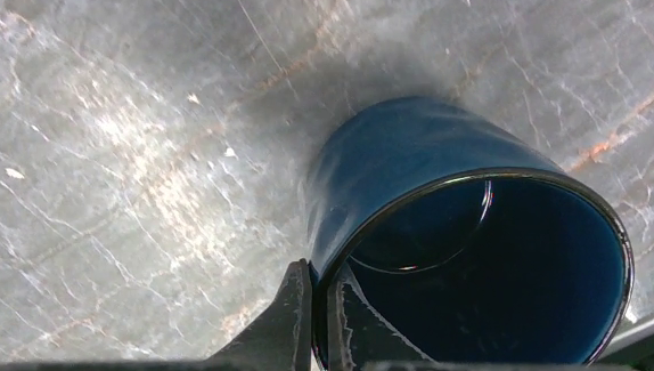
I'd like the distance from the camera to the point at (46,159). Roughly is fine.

around 18 cm

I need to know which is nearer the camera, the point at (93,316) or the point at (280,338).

the point at (280,338)

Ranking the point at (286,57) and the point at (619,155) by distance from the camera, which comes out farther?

the point at (619,155)

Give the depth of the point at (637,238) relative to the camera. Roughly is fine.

around 24 cm

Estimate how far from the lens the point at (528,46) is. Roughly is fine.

around 20 cm

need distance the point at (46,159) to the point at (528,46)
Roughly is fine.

around 19 cm

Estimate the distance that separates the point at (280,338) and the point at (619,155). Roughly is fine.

around 20 cm

